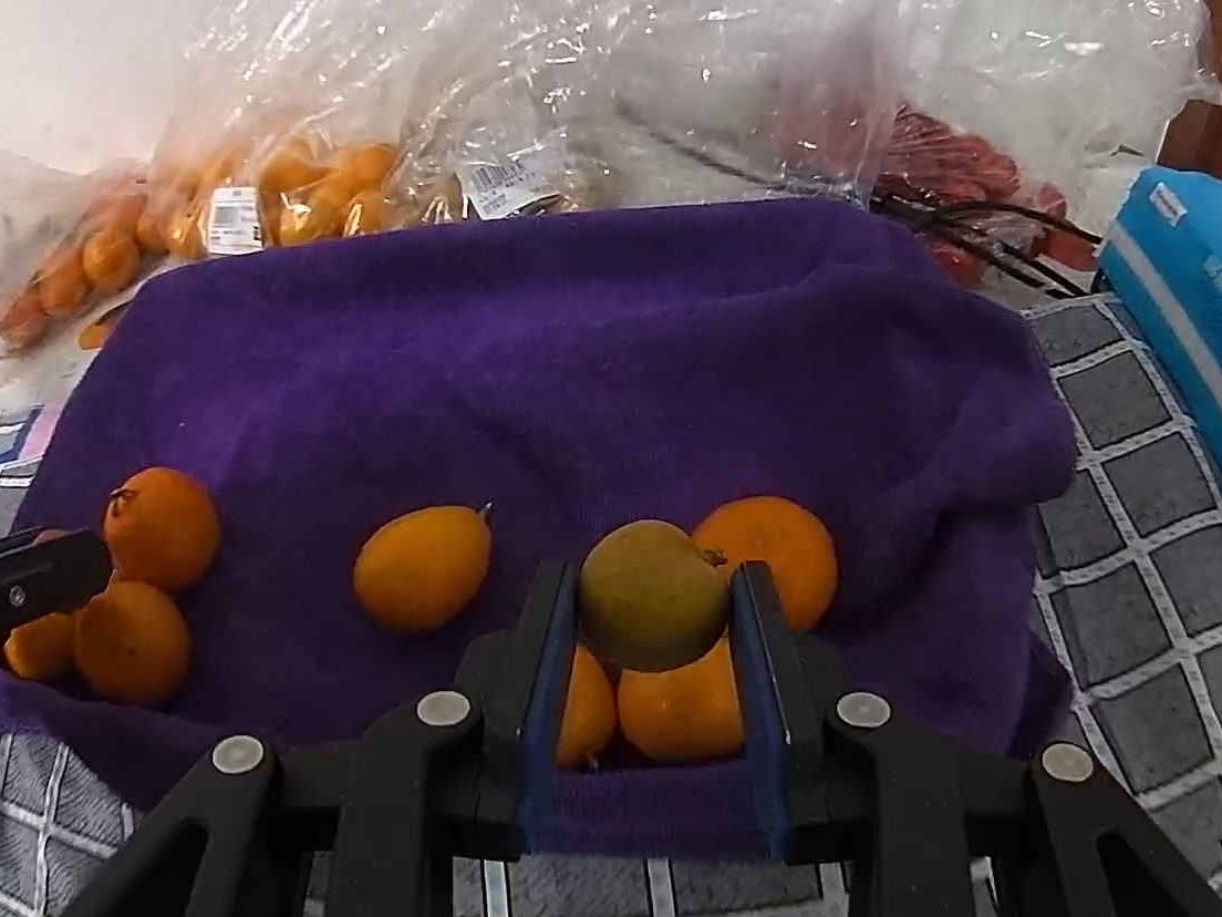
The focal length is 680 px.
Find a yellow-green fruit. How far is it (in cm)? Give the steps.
Location: (653, 610)
Opposite edges: (647, 672), (660, 521)
Size in the image = sqrt((660 - 647)**2 + (672 - 521)**2) = 152 px
Physical size ~ 2.7 cm
Distance = focal length * physical size / size in the image = 680 * 2.7 / 152 = 12.1 cm
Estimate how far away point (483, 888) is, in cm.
14.0
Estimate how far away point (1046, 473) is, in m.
0.156
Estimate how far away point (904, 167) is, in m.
0.285
